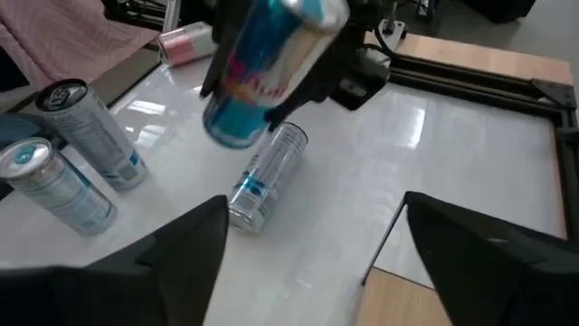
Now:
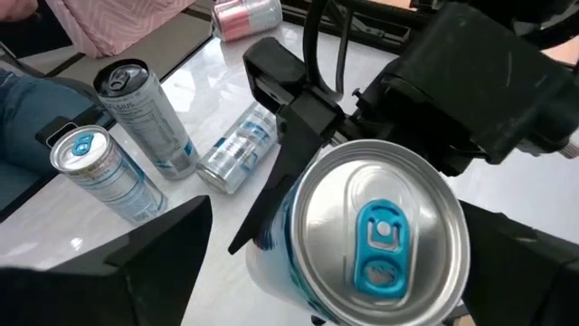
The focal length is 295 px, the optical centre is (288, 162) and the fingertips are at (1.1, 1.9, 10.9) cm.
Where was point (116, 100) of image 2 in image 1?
[56, 114]
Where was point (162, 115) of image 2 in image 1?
[103, 126]
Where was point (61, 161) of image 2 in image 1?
[5, 169]
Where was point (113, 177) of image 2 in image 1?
[55, 182]
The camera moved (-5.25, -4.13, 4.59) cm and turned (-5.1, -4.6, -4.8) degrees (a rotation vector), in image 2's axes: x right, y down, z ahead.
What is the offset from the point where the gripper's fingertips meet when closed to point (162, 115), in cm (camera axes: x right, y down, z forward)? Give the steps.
Same point in image 1: (103, 126)
Lens distortion: small
Corrected for the turn = (103, 126) rotated by (5.1, 4.6, 4.8) degrees = (136, 87)
Parallax in y = 87 - 115 = -28 px
Pixels from centre = 87 - 162 = -75 px
Depth = (focal length * move down - pixels from centre * move ahead) / parallax = (295 * (-4.13) - (-75) * 4.59) / (-28) = (-1218.35 - (-344.25)) / (-28) = -874.1 / (-28) = 31.2 cm
Right of the camera: about -13.5 cm
Down from the camera: about -5.1 cm
From the fingertips = (right, down, depth) - fingertips = (-13.5, -5.1, 31.2) - (1.1, 1.9, 10.9) = (-14.6, -7.0, 20.3) cm
Between the fingers? no
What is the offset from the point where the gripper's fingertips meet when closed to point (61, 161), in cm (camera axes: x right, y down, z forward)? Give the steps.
Same point in image 1: (5, 169)
Lens distortion: small
Corrected for the turn = (5, 169) rotated by (5.1, 4.6, 4.8) degrees = (47, 122)
Parallax in y = 122 - 161 = -39 px
Pixels from centre = 122 - 162 = -40 px
Depth = (focal length * move down - pixels from centre * move ahead) / parallax = (295 * (-4.13) - (-40) * 4.59) / (-39) = (-1218.35 - (-183.6)) / (-39) = -1034.75 / (-39) = 26.5 cm
Right of the camera: about -20.6 cm
Down from the camera: about -0.1 cm
From the fingertips = (right, down, depth) - fingertips = (-20.6, -0.1, 26.5) - (1.1, 1.9, 10.9) = (-21.7, -2.0, 15.6) cm
Between the fingers? no
